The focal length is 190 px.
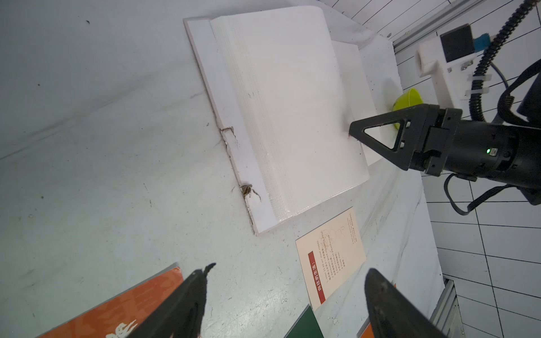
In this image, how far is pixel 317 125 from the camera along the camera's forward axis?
267 mm

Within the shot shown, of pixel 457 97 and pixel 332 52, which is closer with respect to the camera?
pixel 457 97

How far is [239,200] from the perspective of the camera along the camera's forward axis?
0.712 feet

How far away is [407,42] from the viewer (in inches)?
23.18

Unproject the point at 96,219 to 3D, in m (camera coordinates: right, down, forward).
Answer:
(-0.142, 0.036, 0.146)

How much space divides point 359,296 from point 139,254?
327 millimetres

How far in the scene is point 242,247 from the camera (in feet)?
0.695

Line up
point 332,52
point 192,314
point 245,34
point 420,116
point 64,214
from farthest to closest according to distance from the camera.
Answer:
point 332,52 → point 245,34 → point 420,116 → point 64,214 → point 192,314

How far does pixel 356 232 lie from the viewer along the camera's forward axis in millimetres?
338

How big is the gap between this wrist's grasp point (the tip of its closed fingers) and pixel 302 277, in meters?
0.185

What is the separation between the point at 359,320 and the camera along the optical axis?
31.0 cm

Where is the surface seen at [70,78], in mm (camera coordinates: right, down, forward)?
(-164, -67, 149)

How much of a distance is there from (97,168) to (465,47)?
1.170 ft

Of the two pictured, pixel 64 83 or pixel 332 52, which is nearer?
pixel 64 83

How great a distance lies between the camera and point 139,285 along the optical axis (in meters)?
0.156

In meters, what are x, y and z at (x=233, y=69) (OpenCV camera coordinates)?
(-0.055, -0.112, 0.227)

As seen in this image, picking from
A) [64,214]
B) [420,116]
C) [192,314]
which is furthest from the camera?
[420,116]

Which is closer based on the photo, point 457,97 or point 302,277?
point 457,97

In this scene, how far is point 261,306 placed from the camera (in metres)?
0.216

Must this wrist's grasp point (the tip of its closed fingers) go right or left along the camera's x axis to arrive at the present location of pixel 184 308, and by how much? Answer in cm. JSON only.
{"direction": "left", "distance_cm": 3.8}

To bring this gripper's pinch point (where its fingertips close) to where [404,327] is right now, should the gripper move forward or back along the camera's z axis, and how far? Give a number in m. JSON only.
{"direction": "back", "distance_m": 0.032}

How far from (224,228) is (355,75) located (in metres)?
0.394

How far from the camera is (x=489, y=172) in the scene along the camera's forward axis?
195 mm

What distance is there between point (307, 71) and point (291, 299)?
0.934 feet

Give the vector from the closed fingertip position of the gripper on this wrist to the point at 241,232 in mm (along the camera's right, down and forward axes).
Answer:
(-42, 16, 118)

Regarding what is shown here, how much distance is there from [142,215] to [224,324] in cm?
12.9

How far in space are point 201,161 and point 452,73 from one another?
0.285 meters
